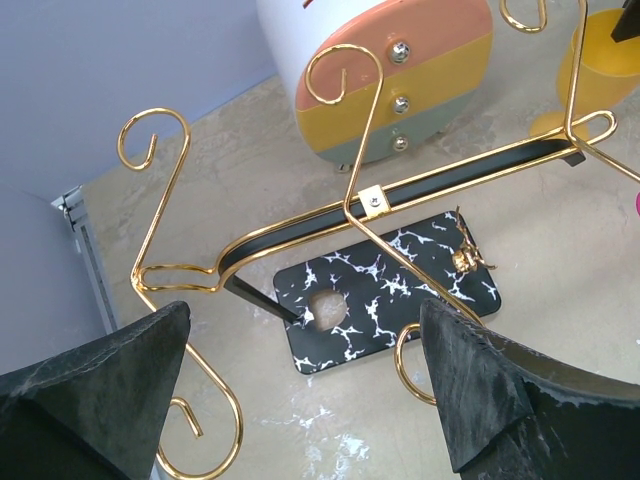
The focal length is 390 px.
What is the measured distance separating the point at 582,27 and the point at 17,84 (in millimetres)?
616

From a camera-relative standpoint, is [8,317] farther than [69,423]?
Yes

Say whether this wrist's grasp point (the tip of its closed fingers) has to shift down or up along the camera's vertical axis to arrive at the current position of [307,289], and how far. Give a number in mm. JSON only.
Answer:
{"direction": "down", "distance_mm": 36}

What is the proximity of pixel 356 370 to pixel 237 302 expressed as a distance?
18.8cm

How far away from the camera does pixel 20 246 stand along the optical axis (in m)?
0.55

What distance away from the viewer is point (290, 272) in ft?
1.72

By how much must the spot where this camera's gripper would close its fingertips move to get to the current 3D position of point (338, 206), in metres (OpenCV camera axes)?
(0.017, -0.049, 0.102)

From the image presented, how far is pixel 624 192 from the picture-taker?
495mm

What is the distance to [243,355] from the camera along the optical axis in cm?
52.0

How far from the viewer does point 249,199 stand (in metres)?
0.59

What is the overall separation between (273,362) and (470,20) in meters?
0.45

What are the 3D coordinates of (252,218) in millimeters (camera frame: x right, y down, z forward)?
(-108, -37, 581)

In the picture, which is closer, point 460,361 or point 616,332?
point 460,361

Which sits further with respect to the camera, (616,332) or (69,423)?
(616,332)

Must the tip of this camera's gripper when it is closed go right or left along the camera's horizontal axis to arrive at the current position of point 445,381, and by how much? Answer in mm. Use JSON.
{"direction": "right", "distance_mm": 45}

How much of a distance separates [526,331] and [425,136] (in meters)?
0.28

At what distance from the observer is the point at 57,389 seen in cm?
7.4

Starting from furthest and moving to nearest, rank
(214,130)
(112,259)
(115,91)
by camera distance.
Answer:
1. (214,130)
2. (112,259)
3. (115,91)

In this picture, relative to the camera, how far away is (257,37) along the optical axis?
1.973 feet

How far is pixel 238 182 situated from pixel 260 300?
290 mm

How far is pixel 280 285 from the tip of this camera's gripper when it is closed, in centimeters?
37.8

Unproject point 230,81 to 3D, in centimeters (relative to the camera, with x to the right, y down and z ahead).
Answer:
(-15.7, -27.0, 64.5)

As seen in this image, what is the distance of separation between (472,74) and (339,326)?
340mm

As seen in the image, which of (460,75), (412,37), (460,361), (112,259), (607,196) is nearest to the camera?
(460,361)

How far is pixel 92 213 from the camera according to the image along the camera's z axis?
639 mm

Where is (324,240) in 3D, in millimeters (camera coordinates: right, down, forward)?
(-1, -4, 549)

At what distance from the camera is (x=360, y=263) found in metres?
0.51
